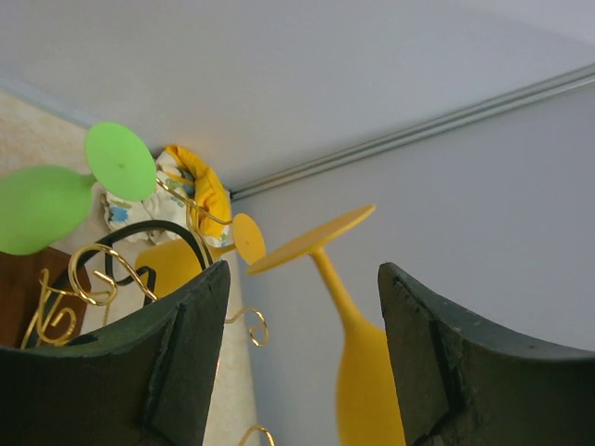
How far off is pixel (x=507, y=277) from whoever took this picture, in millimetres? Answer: 727 millimetres
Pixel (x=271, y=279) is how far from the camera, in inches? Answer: 36.9 inches
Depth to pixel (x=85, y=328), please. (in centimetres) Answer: 51.1 centimetres
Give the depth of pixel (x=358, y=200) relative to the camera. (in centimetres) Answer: 88.5 centimetres
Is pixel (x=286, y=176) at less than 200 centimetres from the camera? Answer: yes
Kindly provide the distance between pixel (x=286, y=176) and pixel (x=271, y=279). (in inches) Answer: 10.7 inches
